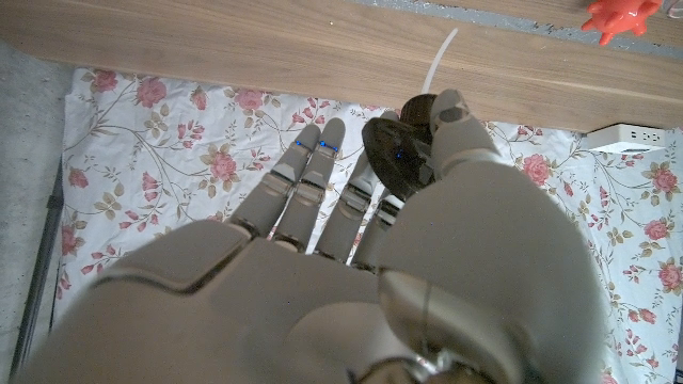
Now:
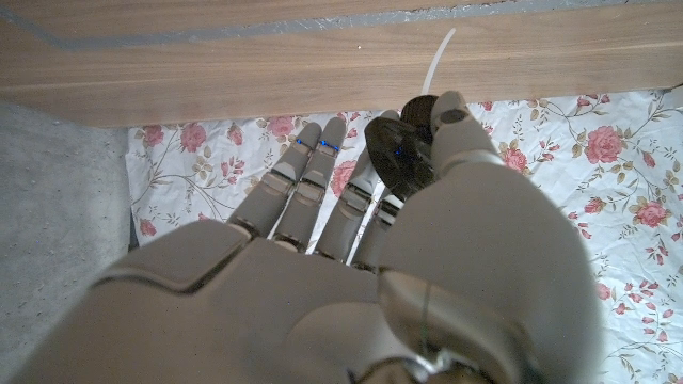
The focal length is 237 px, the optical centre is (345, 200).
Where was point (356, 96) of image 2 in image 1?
[326, 81]
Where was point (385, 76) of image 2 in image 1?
[355, 63]
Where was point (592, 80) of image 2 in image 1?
[529, 110]
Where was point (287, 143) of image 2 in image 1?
[254, 118]
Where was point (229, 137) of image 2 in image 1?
[192, 99]
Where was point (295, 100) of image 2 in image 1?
[266, 72]
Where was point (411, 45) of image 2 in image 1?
[378, 33]
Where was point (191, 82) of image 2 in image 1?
[156, 23]
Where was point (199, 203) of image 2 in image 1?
[145, 161]
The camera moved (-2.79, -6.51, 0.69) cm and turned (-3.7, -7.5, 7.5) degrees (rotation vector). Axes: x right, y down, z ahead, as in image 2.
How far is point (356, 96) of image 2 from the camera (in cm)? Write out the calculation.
In image 1: (326, 81)
Lens distortion: small, but non-square pixels can throw off triangulation
Estimated depth ~ 46.5 cm
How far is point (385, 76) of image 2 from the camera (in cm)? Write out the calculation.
In image 1: (355, 63)
Lens distortion: small, but non-square pixels can throw off triangulation
Estimated depth ~ 40.2 cm
